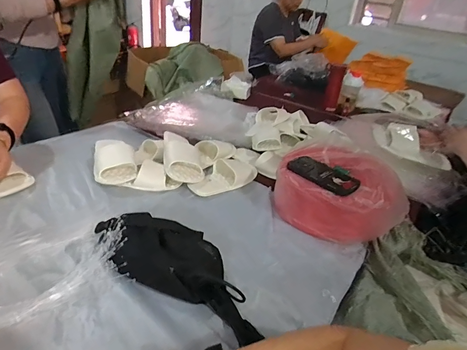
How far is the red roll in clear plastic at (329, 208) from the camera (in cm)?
81.7
